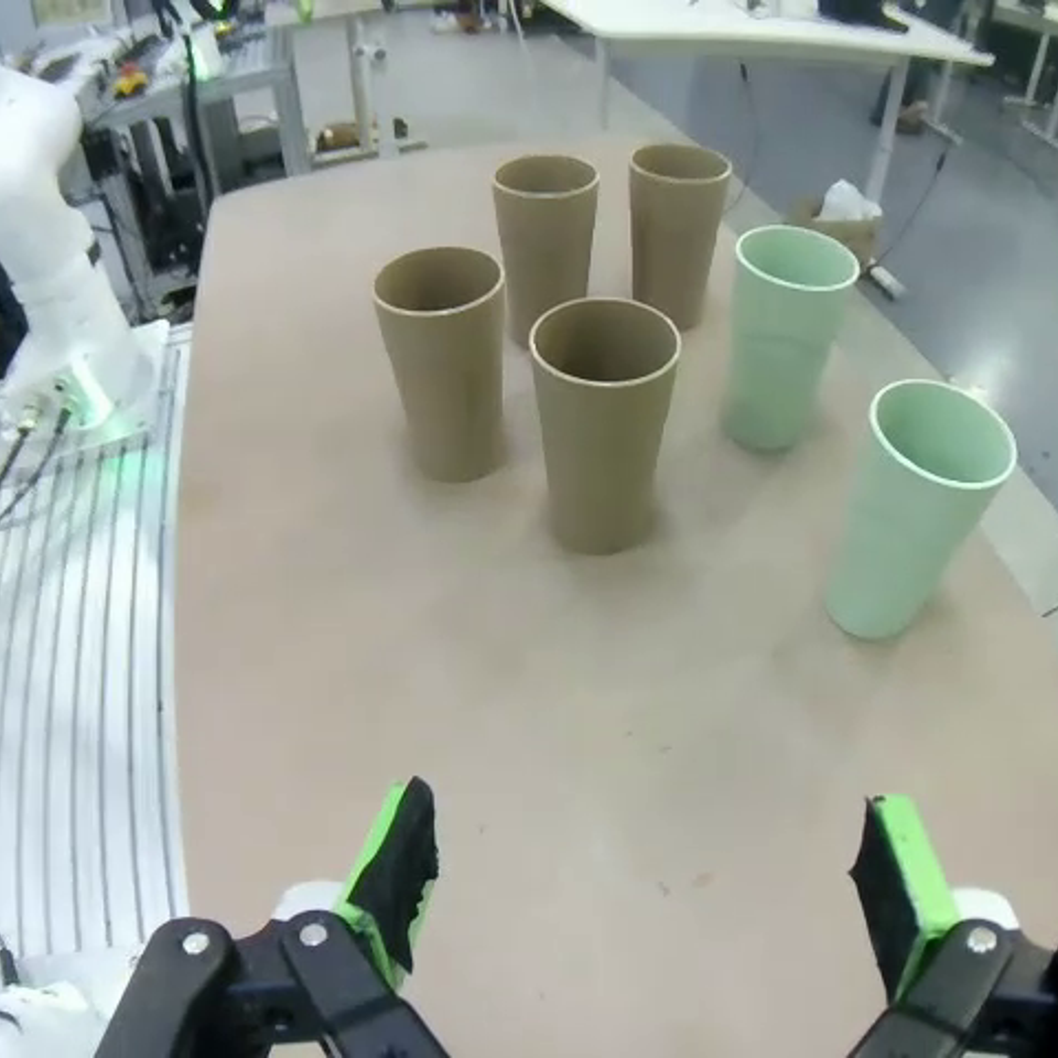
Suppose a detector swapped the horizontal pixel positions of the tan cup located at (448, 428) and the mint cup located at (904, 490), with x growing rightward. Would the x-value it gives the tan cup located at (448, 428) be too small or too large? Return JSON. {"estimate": "too large"}
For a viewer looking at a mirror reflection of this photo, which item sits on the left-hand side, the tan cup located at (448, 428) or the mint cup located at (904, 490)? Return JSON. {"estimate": "the mint cup"}
